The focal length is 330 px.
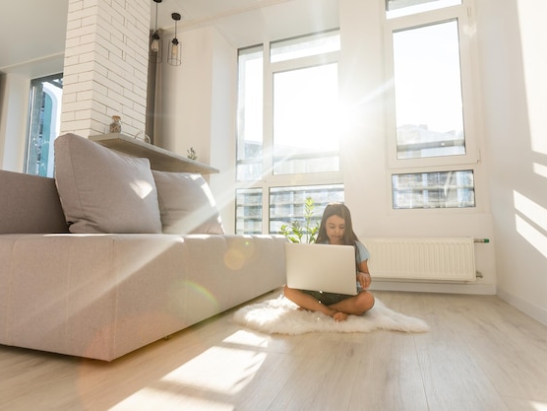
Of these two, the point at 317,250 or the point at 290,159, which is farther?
the point at 290,159

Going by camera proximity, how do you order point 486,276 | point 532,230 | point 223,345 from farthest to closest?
point 486,276, point 532,230, point 223,345

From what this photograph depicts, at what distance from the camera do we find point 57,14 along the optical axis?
3.64m

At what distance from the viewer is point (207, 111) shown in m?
3.76

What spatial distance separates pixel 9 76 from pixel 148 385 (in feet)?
18.4

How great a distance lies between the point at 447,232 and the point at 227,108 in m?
2.81

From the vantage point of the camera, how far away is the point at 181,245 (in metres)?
1.49

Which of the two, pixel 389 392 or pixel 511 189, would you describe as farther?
pixel 511 189

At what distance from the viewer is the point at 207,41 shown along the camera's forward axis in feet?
12.7

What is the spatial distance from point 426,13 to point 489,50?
0.85 m

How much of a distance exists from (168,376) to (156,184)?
53.0 inches

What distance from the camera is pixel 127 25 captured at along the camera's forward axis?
292cm

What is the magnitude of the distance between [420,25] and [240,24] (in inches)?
77.2

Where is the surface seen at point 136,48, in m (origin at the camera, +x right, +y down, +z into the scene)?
(-1.25, -1.43, 3.02)

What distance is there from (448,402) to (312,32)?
4023mm

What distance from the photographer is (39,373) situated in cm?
108

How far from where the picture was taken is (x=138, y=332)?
123 cm

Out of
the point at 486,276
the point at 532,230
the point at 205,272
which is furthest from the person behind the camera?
the point at 486,276

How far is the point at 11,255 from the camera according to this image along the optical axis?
1243mm

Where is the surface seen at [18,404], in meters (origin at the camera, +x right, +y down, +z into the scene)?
(-0.67, 0.52, 0.87)

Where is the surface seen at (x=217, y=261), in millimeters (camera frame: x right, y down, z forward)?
(-303, 306, 1806)

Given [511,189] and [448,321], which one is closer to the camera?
[448,321]

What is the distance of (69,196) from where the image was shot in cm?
151
